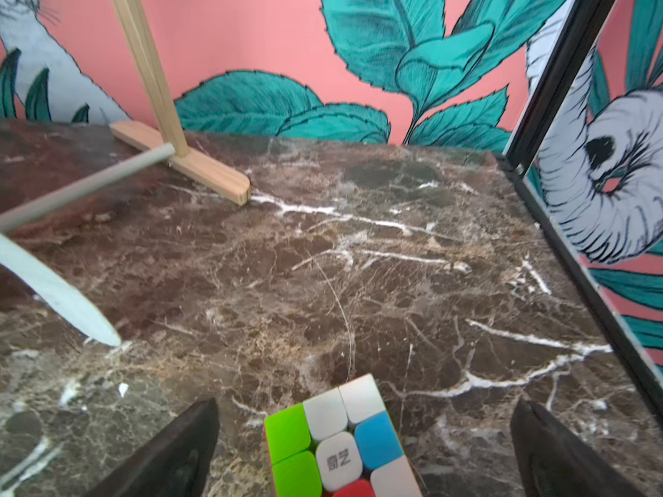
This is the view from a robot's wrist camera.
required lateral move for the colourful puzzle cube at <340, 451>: Left
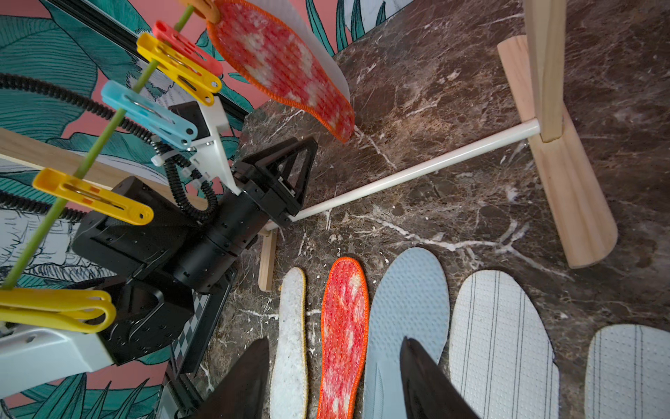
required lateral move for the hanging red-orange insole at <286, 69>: Left
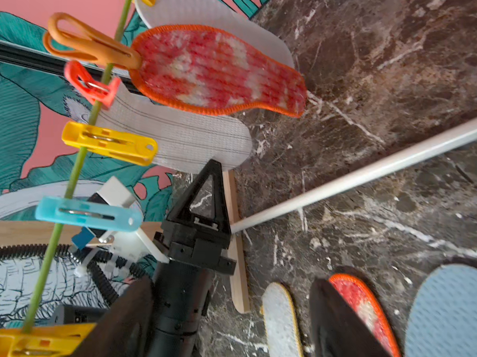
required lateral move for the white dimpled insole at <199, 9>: Left
